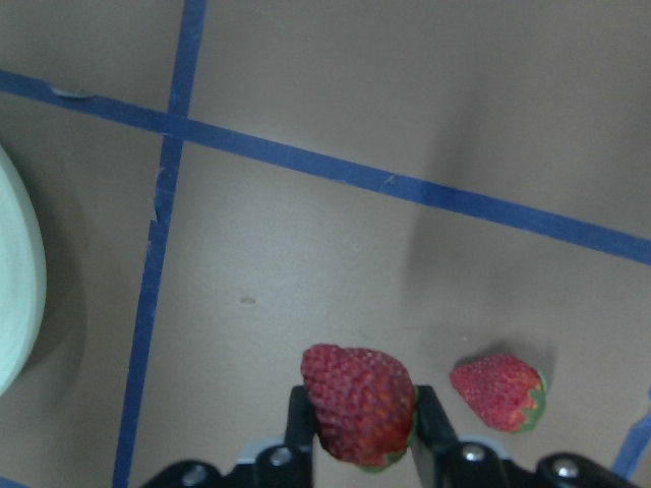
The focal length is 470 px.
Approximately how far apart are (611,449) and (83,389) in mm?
265

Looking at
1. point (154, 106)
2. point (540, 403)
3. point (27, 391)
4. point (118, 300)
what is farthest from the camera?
point (27, 391)

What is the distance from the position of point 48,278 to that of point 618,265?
267mm

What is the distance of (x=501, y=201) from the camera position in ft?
0.643

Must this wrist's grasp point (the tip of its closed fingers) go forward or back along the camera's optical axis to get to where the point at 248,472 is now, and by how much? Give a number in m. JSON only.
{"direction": "back", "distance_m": 0.048}

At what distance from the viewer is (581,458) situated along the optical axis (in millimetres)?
106

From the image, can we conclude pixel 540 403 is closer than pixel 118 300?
Yes

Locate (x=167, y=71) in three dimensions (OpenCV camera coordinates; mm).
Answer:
(-70, -76, 206)

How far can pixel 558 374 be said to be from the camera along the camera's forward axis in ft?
0.687

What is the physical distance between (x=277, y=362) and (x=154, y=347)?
0.065m

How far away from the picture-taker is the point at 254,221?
216mm

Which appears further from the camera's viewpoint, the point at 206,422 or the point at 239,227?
the point at 206,422

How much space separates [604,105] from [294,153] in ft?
0.408

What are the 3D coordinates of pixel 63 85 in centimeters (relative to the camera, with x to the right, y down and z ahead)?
(-12.1, -7.3, 21.5)

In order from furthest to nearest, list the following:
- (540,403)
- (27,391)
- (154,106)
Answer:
1. (27,391)
2. (154,106)
3. (540,403)

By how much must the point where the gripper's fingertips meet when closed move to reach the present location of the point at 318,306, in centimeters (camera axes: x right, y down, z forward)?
(-1.6, -2.9, 6.0)

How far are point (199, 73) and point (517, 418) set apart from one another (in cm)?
19.5

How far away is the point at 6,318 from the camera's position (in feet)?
0.773

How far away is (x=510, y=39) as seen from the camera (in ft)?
0.596

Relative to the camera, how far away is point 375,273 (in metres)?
0.212

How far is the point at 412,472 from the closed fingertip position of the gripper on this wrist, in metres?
0.096

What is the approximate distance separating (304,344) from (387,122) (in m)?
0.109

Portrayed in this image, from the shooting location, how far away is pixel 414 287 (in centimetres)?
21.1

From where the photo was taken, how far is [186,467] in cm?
10.5

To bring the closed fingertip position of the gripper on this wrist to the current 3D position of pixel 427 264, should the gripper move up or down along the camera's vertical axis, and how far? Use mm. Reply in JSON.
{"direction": "up", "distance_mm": 49}

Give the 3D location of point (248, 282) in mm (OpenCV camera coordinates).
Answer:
(-37, 17, 223)

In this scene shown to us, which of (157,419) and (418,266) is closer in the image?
(418,266)
